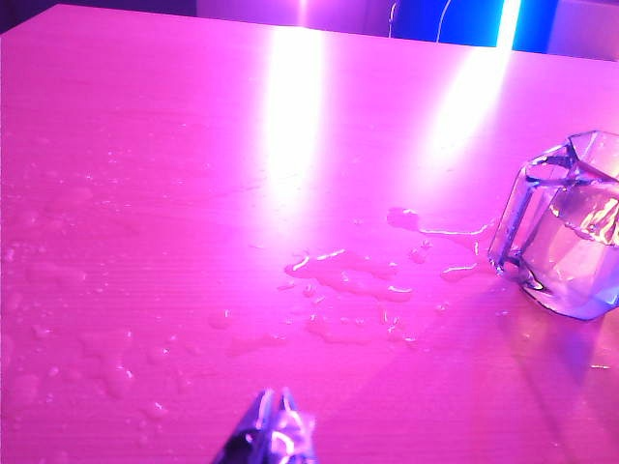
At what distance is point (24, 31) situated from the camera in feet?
2.06

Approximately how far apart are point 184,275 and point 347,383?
4.93 inches

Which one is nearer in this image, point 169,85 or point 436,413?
point 436,413

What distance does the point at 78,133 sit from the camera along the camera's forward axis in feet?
1.35

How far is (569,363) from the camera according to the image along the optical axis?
26.4cm

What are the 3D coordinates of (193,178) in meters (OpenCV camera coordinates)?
(-0.106, -0.047, 0.376)

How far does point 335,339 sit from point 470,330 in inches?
3.44

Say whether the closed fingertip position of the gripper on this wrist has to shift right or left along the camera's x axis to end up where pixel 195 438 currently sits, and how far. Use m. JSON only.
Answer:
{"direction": "left", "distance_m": 0.047}

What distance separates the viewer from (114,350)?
23.5 centimetres

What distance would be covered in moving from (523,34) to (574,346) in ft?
4.15

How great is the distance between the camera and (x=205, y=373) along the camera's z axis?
23.0cm

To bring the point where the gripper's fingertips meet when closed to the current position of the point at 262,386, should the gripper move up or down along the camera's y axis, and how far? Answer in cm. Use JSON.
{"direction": "down", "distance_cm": 4.2}

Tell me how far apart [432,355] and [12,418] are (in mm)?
215

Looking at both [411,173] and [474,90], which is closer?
[411,173]

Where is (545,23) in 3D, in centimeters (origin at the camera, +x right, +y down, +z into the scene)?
(68.9, -63.4, 133.1)

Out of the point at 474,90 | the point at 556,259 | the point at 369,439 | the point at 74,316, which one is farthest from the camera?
the point at 474,90

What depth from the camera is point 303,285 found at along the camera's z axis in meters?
0.29

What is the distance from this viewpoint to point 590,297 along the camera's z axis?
27.8 centimetres

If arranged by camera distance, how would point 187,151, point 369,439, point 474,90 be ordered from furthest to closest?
point 474,90 > point 187,151 > point 369,439

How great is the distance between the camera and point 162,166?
1.260 ft

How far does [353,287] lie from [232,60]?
18.22 inches

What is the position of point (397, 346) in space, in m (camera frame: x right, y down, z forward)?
(0.047, 0.067, 0.259)

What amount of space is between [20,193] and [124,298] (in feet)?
0.47

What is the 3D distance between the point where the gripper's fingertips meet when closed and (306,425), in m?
0.13

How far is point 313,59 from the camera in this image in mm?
676

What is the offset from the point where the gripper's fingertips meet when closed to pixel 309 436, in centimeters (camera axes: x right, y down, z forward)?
(0.6, 5.9, 11.6)

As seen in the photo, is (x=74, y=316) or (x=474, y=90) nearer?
(x=74, y=316)
